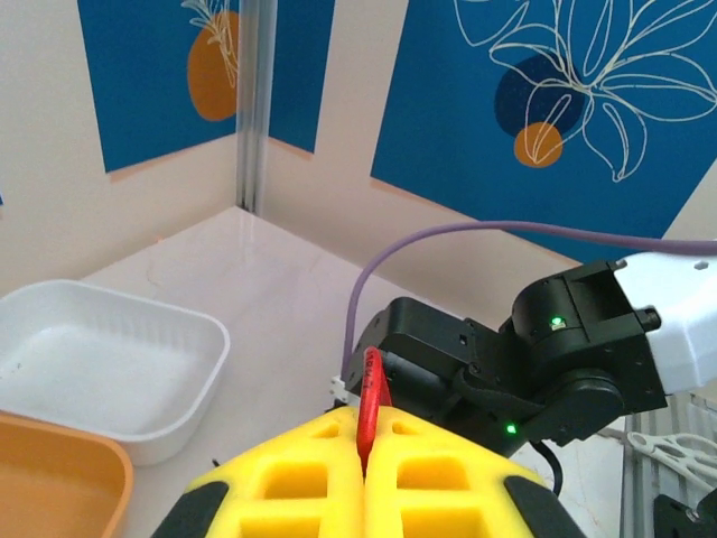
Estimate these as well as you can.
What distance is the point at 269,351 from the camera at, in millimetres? I'd estimate 551 millimetres.
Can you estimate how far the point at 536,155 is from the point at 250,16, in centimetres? Looks like 47.4 centimetres.
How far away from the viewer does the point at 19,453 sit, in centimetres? Roughly 37.4 centimetres.
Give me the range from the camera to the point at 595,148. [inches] The point at 595,148 sits about 21.9 inches away.
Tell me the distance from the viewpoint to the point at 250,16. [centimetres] The camera is 67.0 centimetres from the point at 250,16.
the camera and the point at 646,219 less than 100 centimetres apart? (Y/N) Y.
